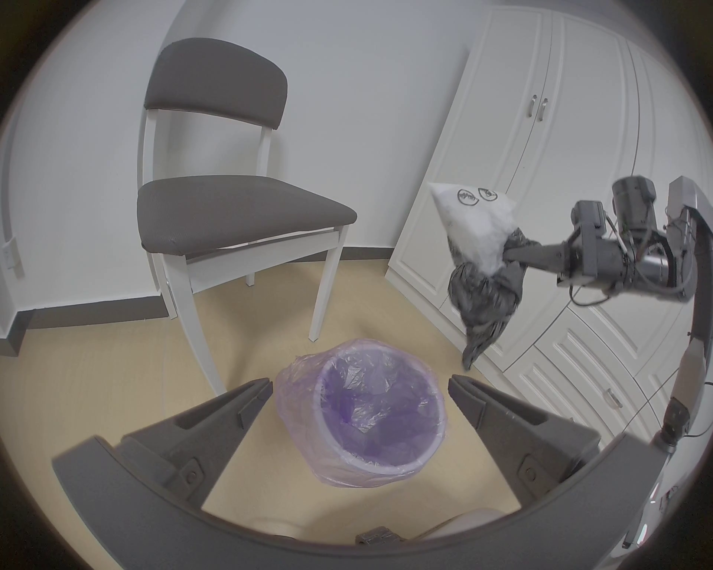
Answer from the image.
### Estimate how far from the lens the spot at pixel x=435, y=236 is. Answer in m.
0.840

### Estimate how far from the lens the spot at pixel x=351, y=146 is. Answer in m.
0.768

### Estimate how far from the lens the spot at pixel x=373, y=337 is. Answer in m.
0.727

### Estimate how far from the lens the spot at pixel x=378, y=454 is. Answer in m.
0.224

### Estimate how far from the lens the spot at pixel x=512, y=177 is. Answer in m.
0.524

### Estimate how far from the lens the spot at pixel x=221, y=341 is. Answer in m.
0.500

